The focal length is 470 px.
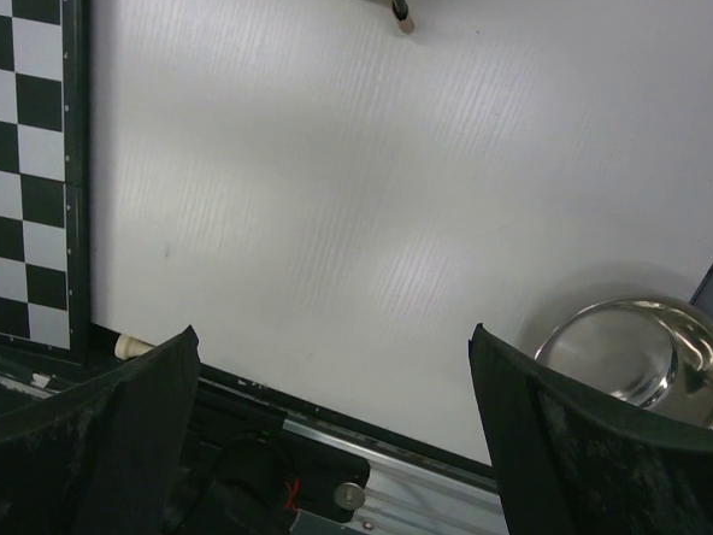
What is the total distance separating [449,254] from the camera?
355 millimetres

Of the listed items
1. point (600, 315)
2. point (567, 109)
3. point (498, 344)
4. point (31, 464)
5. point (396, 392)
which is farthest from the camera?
point (396, 392)

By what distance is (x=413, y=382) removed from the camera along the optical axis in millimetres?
389

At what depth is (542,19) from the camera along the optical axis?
307 mm

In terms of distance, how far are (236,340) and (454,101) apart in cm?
25.2

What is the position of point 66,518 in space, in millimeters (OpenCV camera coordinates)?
(-50, 43, 79)

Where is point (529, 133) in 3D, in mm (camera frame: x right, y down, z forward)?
(119, -92, 326)

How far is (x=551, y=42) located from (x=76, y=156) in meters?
0.342

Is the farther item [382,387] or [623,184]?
[382,387]

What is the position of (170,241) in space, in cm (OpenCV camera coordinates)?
(-14.9, -2.1, 37.6)

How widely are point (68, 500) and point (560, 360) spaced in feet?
1.175

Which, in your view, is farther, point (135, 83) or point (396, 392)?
point (396, 392)

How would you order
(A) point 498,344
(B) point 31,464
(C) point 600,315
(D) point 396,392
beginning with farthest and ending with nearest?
(D) point 396,392 → (C) point 600,315 → (A) point 498,344 → (B) point 31,464

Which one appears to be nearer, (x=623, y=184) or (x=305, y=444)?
(x=623, y=184)

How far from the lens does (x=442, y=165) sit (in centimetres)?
33.8

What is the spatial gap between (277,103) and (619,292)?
0.939 ft

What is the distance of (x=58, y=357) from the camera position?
0.400m

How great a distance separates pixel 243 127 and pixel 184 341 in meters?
0.245

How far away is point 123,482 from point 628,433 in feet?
0.316

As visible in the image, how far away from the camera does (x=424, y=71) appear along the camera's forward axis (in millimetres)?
323

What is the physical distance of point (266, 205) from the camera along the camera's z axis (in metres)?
0.359

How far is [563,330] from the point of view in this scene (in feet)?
1.182

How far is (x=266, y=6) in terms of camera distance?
0.321 metres
